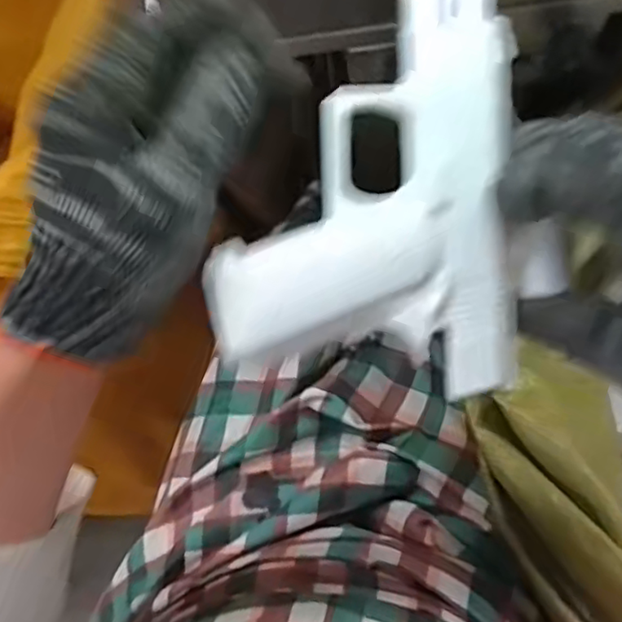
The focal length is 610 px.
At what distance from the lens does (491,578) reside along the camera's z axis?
1.357 ft

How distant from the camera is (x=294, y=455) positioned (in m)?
0.484

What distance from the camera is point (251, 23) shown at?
23.6cm

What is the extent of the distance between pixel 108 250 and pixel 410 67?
12.1 cm

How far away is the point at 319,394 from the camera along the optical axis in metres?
0.468

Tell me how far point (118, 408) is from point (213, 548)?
46.2 cm

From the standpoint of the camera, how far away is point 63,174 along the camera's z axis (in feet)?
0.666

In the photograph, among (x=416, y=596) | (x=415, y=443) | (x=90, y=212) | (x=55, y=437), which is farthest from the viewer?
(x=415, y=443)

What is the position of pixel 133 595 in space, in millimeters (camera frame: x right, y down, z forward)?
(-121, 197, 454)

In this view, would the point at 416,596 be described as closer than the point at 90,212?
No

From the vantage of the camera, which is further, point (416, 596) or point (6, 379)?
point (416, 596)

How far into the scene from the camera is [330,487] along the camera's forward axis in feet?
1.466

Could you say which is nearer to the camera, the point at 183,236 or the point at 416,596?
the point at 183,236

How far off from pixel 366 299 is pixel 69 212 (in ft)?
0.327

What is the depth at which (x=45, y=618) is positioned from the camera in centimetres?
33.7

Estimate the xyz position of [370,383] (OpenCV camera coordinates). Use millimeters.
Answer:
(49, 58, 494)

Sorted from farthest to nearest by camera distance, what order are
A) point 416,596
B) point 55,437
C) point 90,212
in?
1. point 416,596
2. point 55,437
3. point 90,212

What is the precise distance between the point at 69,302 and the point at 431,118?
0.137m

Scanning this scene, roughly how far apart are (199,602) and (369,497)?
130mm

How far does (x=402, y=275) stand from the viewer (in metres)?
0.210

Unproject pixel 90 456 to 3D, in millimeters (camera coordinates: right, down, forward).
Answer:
(-291, 192, 871)

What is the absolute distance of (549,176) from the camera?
0.653 feet

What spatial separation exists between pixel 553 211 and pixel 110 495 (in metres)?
0.826
